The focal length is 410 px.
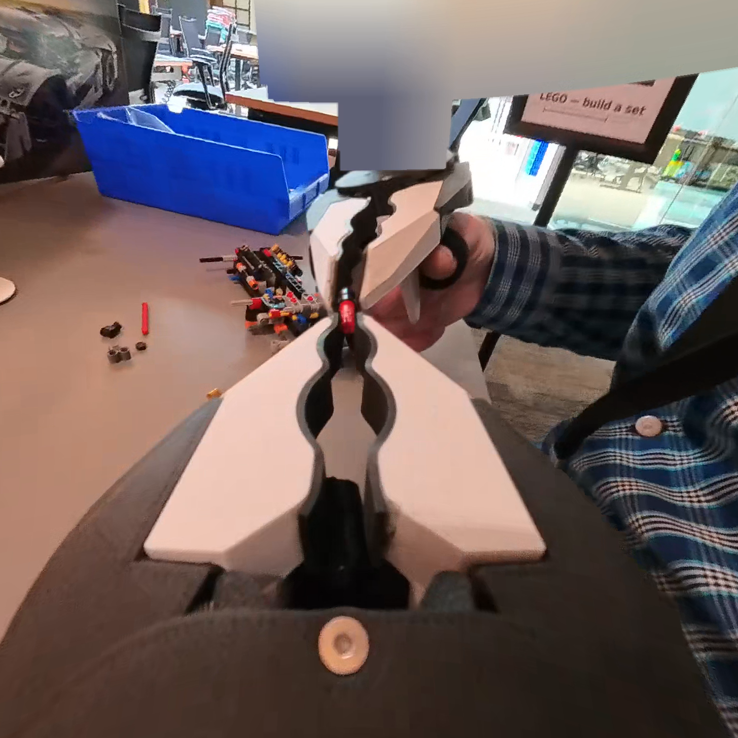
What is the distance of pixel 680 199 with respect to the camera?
12.939ft

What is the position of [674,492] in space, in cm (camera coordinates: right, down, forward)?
(13.1, 5.3, 18.6)

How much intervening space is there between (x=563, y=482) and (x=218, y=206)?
0.568m

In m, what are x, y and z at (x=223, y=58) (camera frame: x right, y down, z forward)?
(-1.371, -2.899, 3.675)

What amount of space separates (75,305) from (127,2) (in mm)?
5180

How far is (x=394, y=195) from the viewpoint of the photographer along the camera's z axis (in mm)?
213

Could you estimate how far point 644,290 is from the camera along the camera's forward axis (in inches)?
12.72

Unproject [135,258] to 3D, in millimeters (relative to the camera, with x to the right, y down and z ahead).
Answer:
(-256, -121, 429)

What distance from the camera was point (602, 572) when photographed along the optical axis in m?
0.063

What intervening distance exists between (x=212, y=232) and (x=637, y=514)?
52.5 centimetres

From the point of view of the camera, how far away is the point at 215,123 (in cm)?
65.1

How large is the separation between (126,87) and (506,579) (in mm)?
850

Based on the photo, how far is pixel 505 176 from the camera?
432.6 cm

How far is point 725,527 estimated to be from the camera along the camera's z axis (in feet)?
0.540

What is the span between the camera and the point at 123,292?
374 mm

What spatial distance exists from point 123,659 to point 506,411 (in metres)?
1.640

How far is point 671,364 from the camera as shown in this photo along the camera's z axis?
0.193 metres

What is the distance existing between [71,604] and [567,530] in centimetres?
7.5
